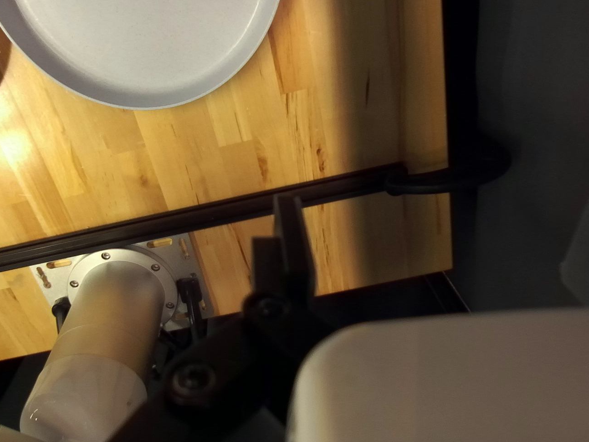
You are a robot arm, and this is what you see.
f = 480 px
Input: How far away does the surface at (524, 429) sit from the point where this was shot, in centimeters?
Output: I'd estimate 6.5 cm.
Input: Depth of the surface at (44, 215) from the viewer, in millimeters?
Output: Depth: 494 mm.
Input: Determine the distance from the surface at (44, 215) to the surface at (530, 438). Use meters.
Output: Roughly 0.524 m.
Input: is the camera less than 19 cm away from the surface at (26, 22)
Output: No.
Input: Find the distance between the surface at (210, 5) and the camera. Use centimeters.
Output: Maybe 41.4 cm.
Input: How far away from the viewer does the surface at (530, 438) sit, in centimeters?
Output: It's about 6.4 cm away.
